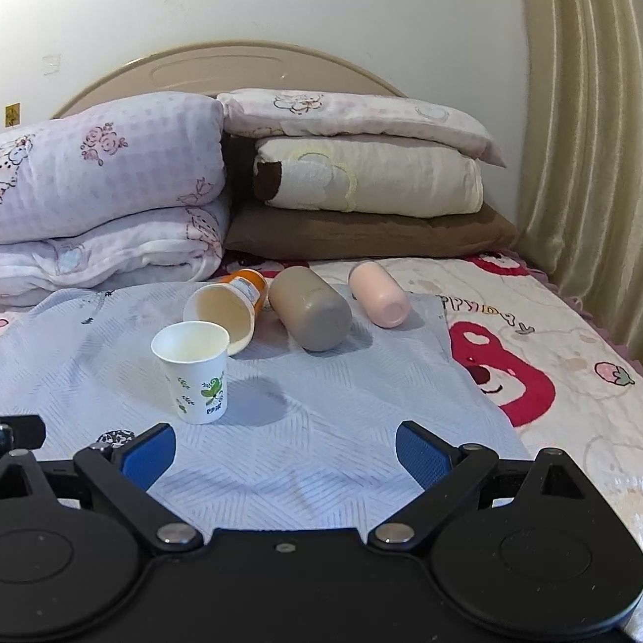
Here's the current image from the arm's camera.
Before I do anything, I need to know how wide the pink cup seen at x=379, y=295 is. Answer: 2.3in
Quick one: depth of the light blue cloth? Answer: 14.0in
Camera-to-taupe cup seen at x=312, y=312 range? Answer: 16.0in
